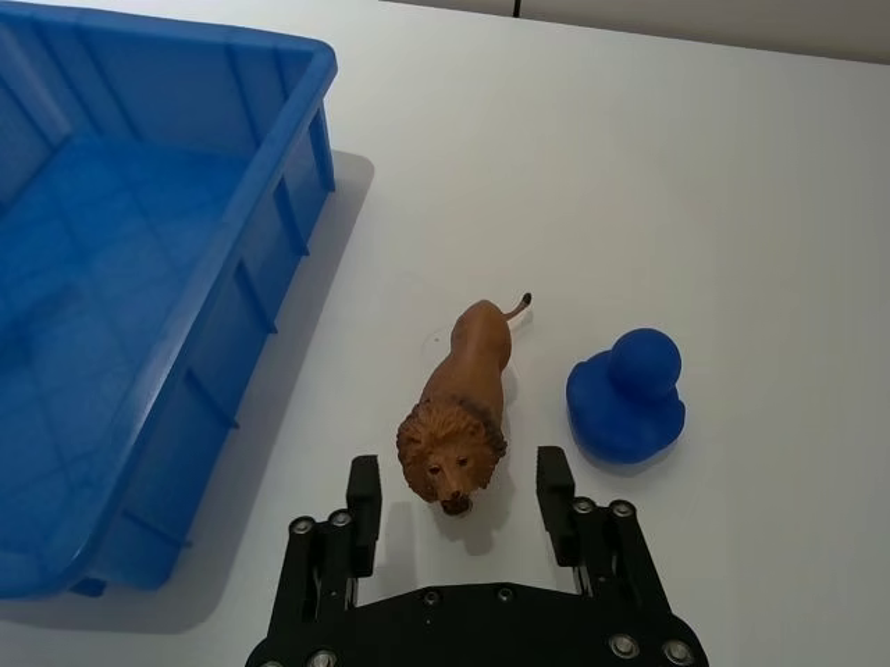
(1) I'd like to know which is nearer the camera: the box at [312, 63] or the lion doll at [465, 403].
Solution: The lion doll.
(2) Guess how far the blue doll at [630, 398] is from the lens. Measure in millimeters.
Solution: ~204 mm.
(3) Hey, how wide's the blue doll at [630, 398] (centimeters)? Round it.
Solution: ~4 cm.
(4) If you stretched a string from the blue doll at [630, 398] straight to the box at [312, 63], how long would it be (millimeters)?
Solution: ~195 mm.
